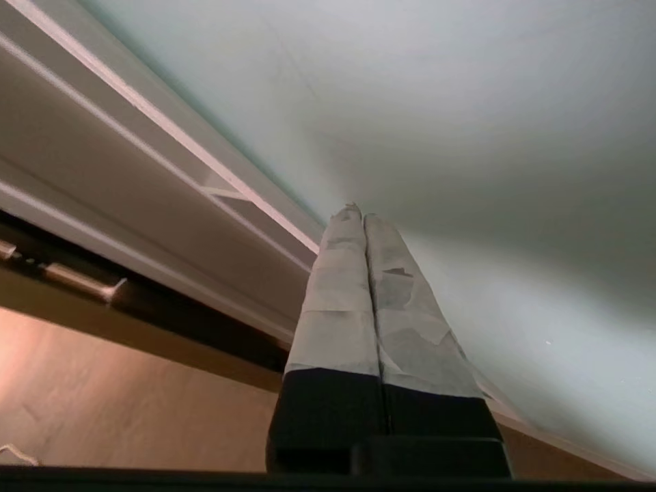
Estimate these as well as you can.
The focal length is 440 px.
Operator: For this image, determine the depth of pixel (134,140). I need it in centimetres.
Robot: Approx. 49.9 cm.
Operator: Give me the range from the camera to the door panel located at (87,150). I need it in centimetres.
Robot: Approx. 46.9 cm.
Operator: Report the depth value at pixel (101,140). I need it in centimetres.
Robot: Approx. 47.6 cm.
Operator: Let me know the depth of pixel (67,178). I need it in centimetres.
Robot: Approx. 46.5 cm.
Operator: Can you tell if pixel (233,247) is closer to the camera than pixel (111,246)? Write 1 for yes and 0 for no.
Robot: 0
